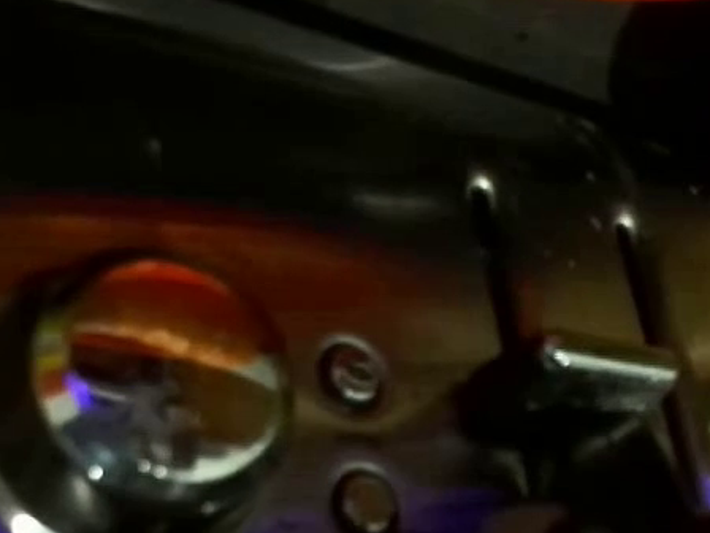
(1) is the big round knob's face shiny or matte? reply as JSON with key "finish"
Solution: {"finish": "shiny"}
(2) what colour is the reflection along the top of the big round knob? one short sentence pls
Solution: It's orange-red.
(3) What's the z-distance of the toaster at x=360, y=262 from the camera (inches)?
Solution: 6.6
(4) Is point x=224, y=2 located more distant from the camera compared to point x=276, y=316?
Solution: Yes.
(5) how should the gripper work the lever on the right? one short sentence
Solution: Move it gently along the direction of its slots, without forcing it sideways.
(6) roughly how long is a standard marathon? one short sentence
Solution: A marathon is about 42.2 km long.
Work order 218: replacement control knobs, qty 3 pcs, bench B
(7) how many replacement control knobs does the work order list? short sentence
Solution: It lists 3 pcs.
